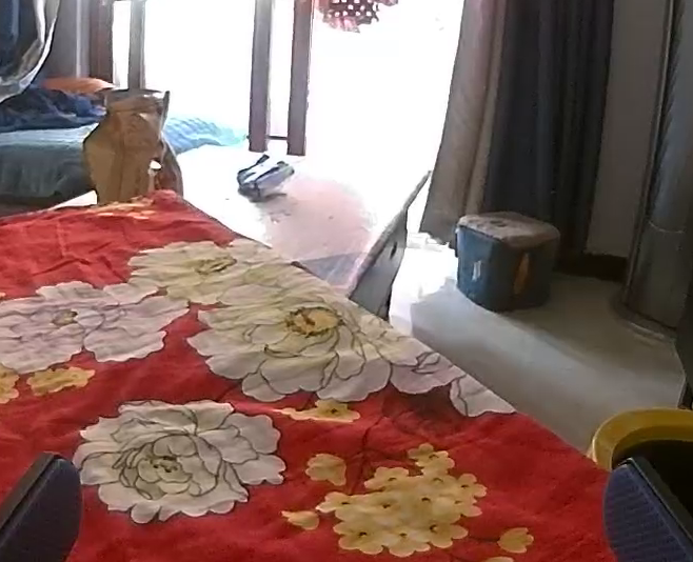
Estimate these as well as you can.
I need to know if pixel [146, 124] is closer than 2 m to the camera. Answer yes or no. yes
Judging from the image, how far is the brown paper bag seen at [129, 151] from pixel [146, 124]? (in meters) 0.06 m
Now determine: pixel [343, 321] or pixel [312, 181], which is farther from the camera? pixel [312, 181]
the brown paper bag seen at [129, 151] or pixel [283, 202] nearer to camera the brown paper bag seen at [129, 151]
